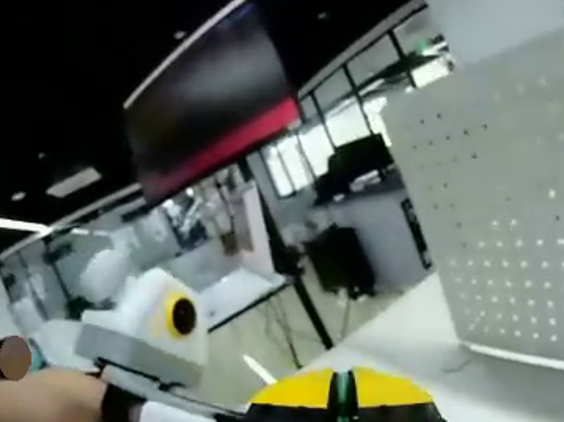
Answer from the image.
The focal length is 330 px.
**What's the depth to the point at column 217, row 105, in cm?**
74.2 cm

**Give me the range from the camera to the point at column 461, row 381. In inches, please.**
14.0 in

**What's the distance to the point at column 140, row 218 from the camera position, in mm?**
5413 mm

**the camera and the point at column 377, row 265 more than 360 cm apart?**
no

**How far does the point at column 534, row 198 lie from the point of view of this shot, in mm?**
251 mm

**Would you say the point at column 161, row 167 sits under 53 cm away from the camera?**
no

